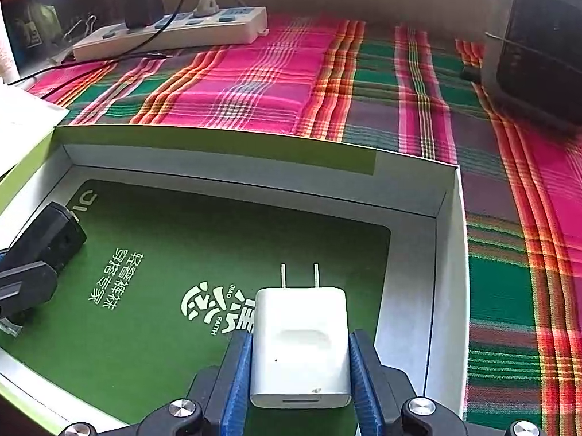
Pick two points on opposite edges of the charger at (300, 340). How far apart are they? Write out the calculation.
True size ~ 4.3 cm
Opposite edges: (300, 287), (300, 409)
Size in pixels = 409 - 287 = 122 px
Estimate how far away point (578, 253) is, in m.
0.16
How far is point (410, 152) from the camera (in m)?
0.21
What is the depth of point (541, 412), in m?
0.11
